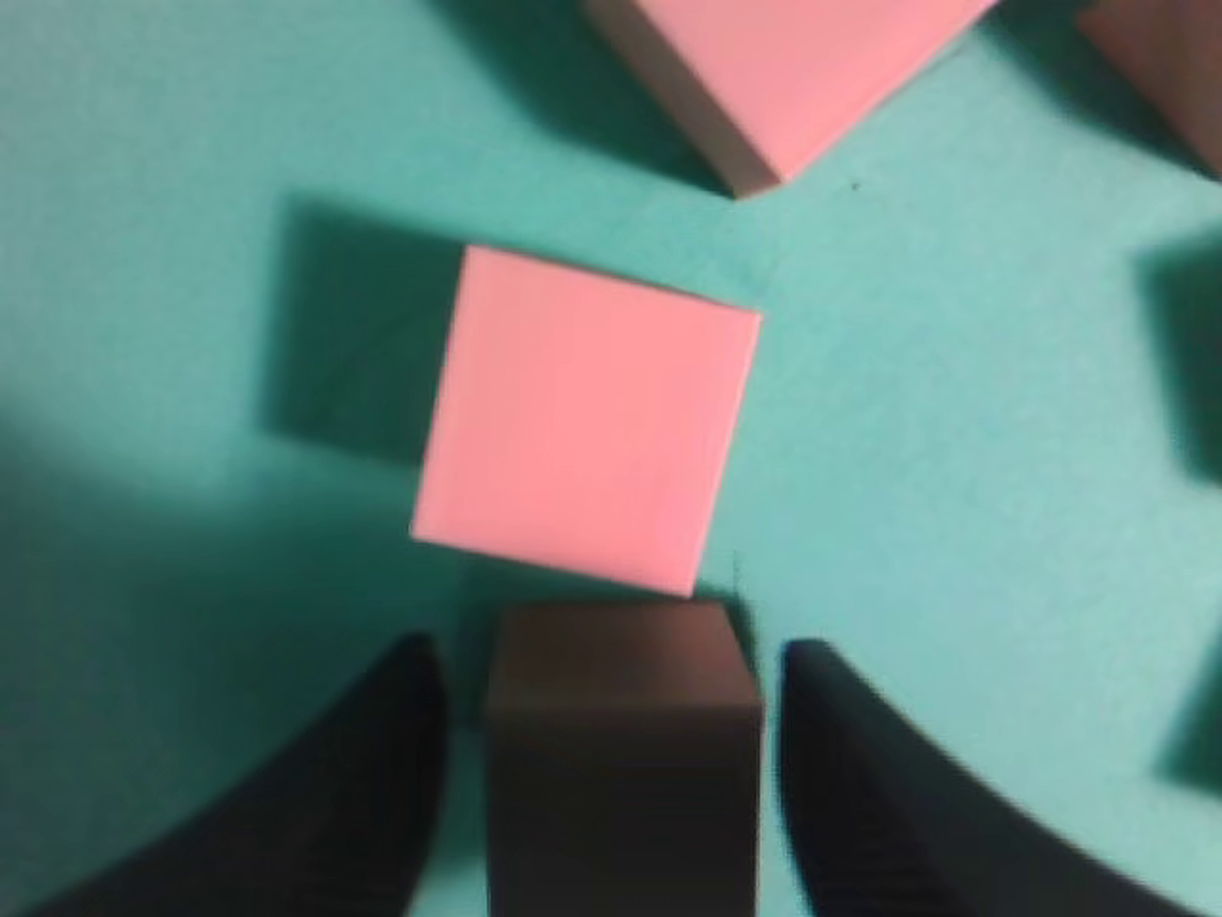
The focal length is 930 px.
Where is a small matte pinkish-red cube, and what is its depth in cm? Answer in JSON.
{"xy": [592, 390], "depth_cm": 9.4}
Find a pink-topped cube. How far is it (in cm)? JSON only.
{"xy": [1165, 42], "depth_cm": 10.6}
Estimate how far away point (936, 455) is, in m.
0.127
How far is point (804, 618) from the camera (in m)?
0.130
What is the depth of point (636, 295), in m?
0.093
